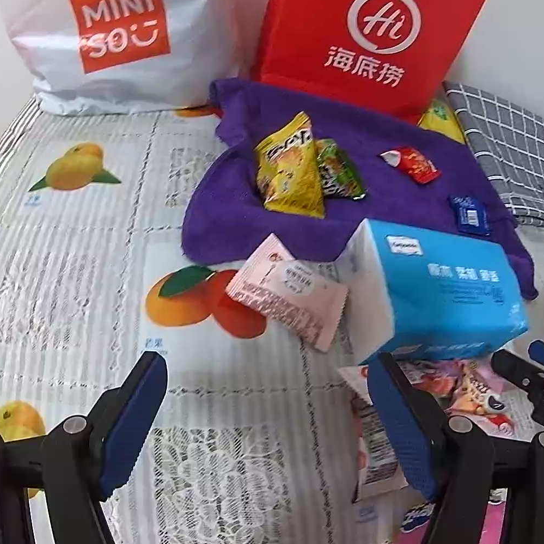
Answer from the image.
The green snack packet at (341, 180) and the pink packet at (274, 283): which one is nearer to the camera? pink packet
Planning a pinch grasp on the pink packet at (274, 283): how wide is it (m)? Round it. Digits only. 0.04
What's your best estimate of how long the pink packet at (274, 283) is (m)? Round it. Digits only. 0.08
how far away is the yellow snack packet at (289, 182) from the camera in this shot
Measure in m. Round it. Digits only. 0.24
